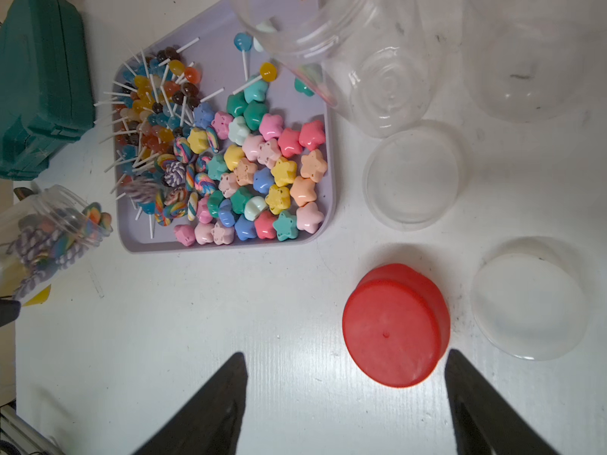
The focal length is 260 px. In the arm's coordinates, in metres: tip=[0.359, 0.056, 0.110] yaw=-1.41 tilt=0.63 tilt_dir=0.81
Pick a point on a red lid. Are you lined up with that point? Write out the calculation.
Red lid: pixel (391, 331)
Going straight down, the gripper lands at: (386, 311)
Offset right in the picture ~ 0.003 m
Offset up in the picture ~ -0.011 m
Picture right, in the arm's axes = (cos(yaw), sin(yaw)) = (cos(-1.41), sin(-1.41)) = (0.160, -0.987)
Picture up, in the arm's axes = (-sin(yaw), cos(yaw)) = (0.987, 0.160)
Move = offset right * picture right + offset up * picture up = 0.003 * (0.160, -0.987) + (-0.011) * (0.987, 0.160) = (-0.010, -0.005) m
Target = tip + move = (0.359, 0.056) + (-0.010, -0.005) = (0.349, 0.051) m
Length of the move = sqrt((-0.010)**2 + (-0.005)**2) = 0.011 m
Lined up (within 0.02 m)? 0.011 < 0.02, so yes
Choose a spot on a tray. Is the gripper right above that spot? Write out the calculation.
Tray: pixel (221, 63)
Going straight down, the gripper lands at: (386, 311)
Offset right in the picture ~ -0.176 m
Offset up in the picture ~ 0.205 m
Picture right, in the arm's axes = (cos(yaw), sin(yaw)) = (cos(-1.41), sin(-1.41)) = (0.160, -0.987)
Picture up, in the arm's axes = (-sin(yaw), cos(yaw)) = (0.987, 0.160)
Move = offset right * picture right + offset up * picture up = -0.176 * (0.160, -0.987) + 0.205 * (0.987, 0.160) = (0.174, 0.207) m
Target = tip + move = (0.359, 0.056) + (0.174, 0.207) = (0.533, 0.263) m
Length of the move = sqrt(0.174**2 + 0.207**2) = 0.270 m
Lined up (within 0.02 m)? 0.270 >= 0.02, so no
